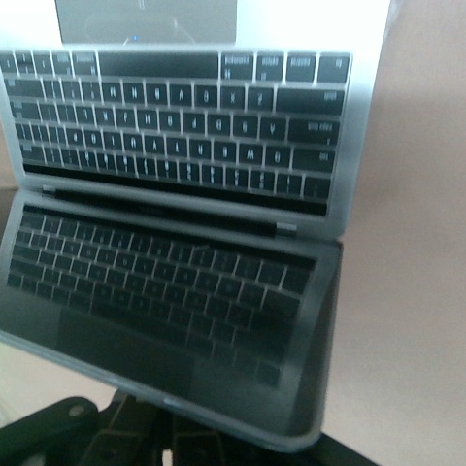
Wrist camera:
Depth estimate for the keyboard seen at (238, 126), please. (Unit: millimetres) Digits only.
256
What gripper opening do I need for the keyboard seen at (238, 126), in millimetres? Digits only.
100
